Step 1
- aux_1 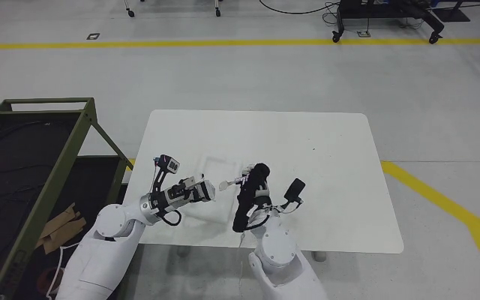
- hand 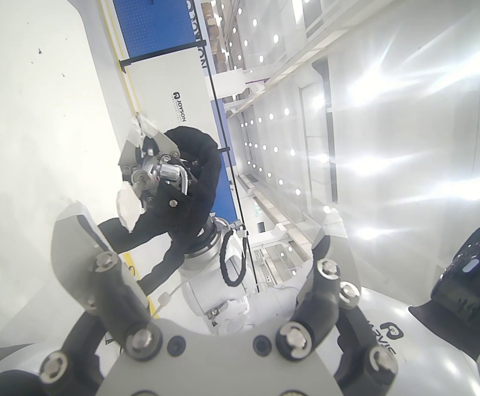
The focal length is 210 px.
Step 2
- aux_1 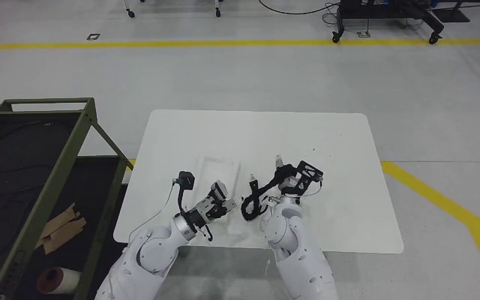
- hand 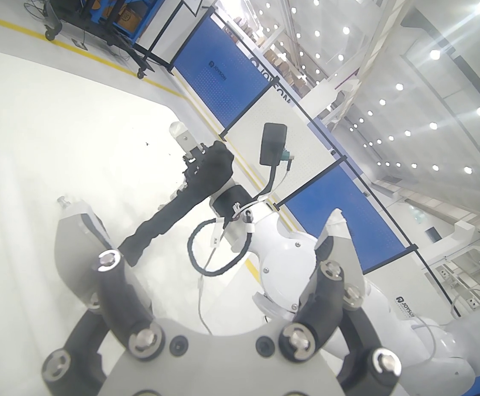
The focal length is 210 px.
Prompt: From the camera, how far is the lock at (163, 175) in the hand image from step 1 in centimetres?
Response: 19cm

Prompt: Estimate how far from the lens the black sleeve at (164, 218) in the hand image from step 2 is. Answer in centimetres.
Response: 28cm

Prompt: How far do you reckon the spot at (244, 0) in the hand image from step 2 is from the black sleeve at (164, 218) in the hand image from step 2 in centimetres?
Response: 593cm

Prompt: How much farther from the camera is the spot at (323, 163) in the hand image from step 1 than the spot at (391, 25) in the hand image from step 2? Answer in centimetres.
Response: 168cm

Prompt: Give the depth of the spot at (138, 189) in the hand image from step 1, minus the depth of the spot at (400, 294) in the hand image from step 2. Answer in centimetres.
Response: -253cm

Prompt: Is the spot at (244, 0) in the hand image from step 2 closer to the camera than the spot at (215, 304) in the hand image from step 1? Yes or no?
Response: No

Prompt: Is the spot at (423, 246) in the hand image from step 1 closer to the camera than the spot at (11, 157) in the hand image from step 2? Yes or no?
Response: No

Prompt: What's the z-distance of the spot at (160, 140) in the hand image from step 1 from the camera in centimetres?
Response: 20cm

